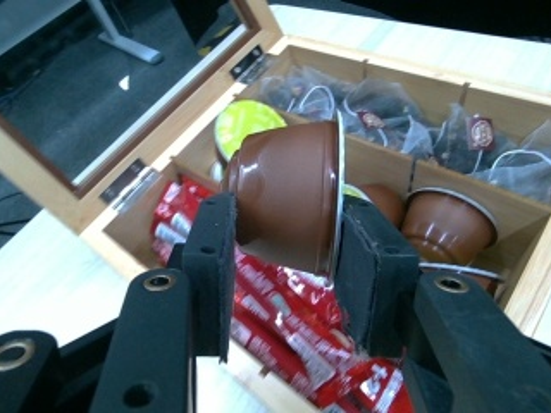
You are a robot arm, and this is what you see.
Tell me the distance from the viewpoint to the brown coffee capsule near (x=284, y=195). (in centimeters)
10.1
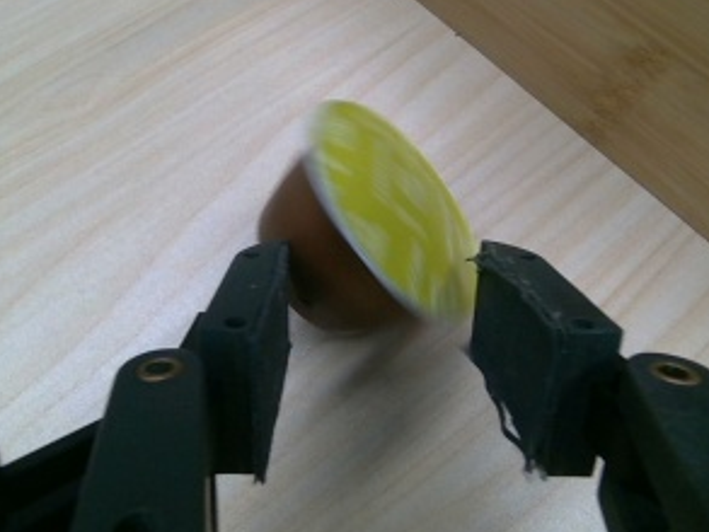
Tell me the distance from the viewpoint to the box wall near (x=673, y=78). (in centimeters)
12.4
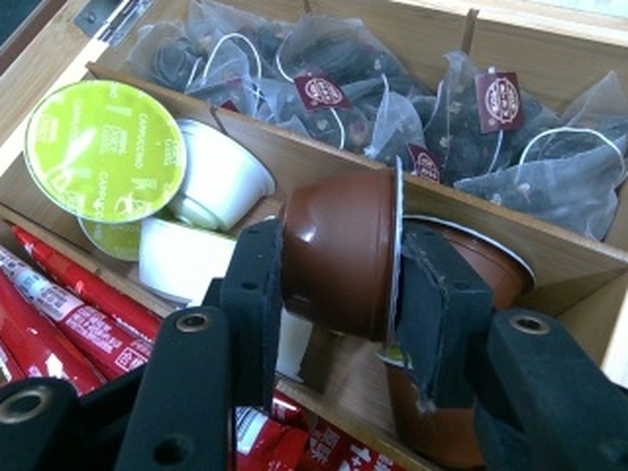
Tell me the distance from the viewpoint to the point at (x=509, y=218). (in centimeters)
12.0
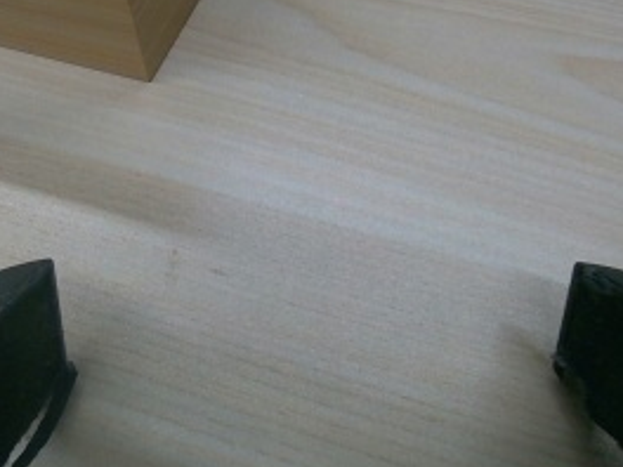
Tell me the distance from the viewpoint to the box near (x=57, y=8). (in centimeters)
11.5
